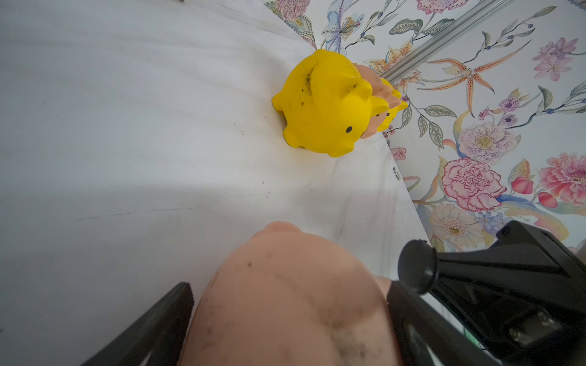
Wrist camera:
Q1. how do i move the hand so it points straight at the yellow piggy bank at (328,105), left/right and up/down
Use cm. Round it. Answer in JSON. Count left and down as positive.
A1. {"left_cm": -4, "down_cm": -6}

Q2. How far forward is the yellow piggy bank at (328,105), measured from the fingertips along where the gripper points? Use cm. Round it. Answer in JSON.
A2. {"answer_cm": 15}

